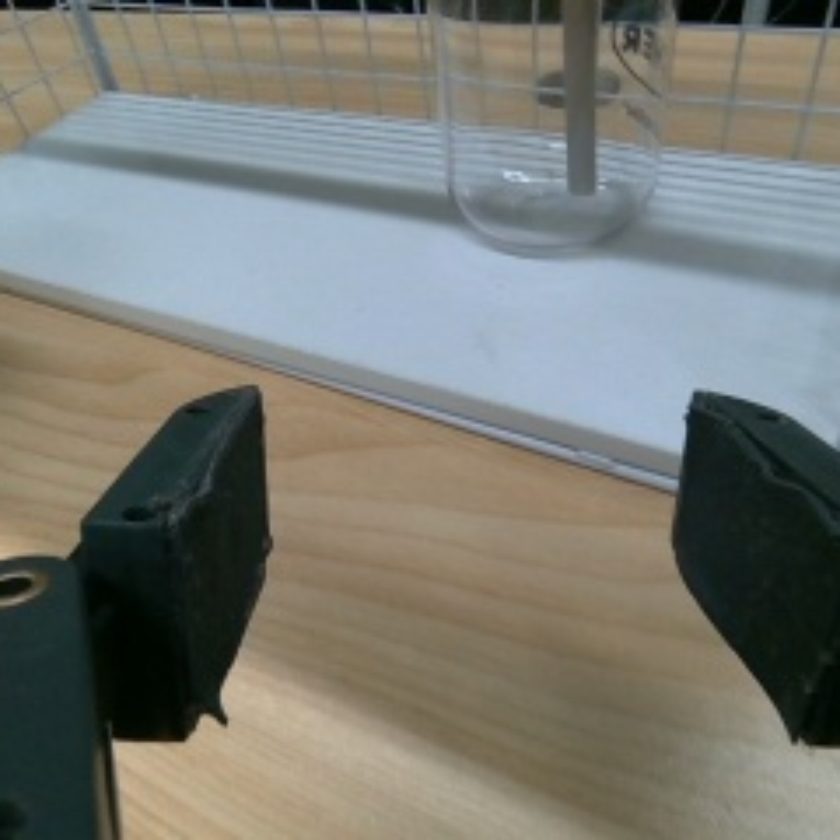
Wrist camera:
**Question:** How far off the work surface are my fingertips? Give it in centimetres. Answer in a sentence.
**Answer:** I'd estimate 8.0 centimeters.

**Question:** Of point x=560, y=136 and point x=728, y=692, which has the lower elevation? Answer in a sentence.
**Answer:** It's point x=728, y=692.

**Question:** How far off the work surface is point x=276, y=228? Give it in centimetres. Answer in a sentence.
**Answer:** Its height is 1.7 centimeters.

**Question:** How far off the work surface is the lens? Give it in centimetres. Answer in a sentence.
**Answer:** The camera is at 16.5 centimeters.

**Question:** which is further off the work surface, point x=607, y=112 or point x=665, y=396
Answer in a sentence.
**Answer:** Point x=607, y=112 is higher.

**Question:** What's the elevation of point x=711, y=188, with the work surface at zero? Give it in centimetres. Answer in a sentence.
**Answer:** It's 1.6 centimeters up.

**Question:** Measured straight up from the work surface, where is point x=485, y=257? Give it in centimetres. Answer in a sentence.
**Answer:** Its height is 1.8 centimeters.

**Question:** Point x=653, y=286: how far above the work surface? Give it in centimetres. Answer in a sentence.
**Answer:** It's 1.8 centimeters up.

